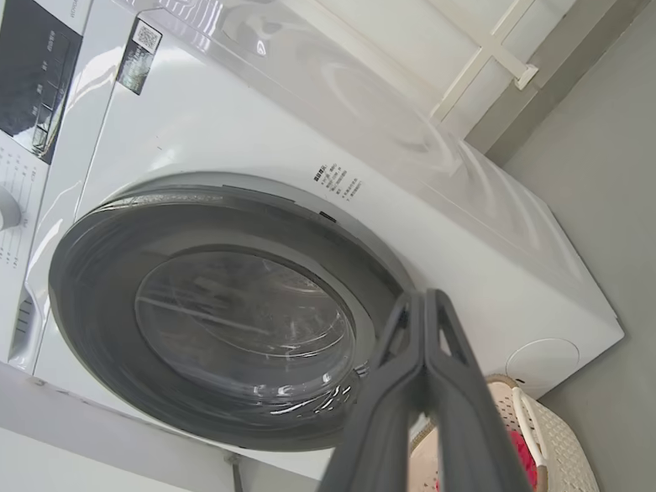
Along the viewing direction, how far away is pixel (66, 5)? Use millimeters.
436 millimeters
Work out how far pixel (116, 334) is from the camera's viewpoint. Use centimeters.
56.7 centimeters
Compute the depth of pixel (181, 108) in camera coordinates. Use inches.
17.9 inches
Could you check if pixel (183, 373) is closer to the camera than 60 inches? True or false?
true
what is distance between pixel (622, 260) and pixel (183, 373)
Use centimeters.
76.1 centimeters
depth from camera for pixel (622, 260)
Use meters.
0.670 meters
